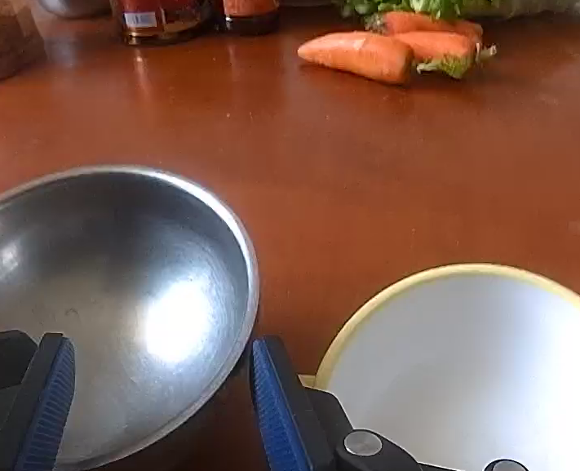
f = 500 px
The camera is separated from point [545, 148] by 304 millimeters.
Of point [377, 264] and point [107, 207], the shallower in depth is point [107, 207].
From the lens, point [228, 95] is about 346 millimeters away.
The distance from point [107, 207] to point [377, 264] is 123 millimeters.
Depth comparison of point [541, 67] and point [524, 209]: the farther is point [541, 67].
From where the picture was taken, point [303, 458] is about 79 millimeters away.
